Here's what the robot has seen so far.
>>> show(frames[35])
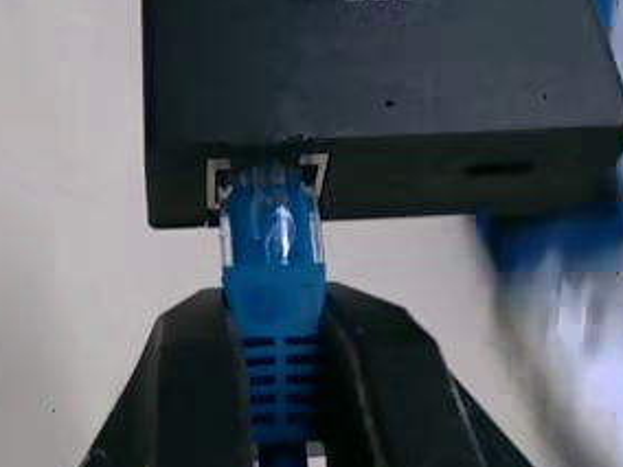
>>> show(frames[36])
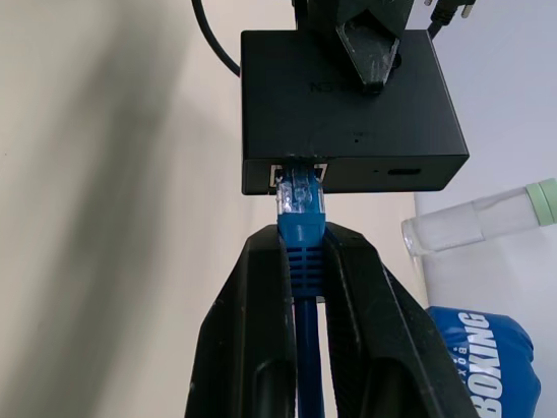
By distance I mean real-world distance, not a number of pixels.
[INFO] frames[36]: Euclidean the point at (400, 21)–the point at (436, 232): 0.54 m
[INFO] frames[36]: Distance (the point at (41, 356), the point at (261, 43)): 0.12 m
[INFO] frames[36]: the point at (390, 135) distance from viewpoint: 0.10 m
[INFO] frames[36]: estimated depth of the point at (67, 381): 0.13 m
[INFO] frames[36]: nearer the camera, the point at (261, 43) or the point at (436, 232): The point at (261, 43)
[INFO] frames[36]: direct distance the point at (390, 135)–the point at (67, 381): 0.13 m
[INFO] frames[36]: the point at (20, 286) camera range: 0.13 m
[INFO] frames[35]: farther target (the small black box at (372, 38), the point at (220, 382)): The small black box at (372, 38)
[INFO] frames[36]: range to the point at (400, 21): 0.11 m
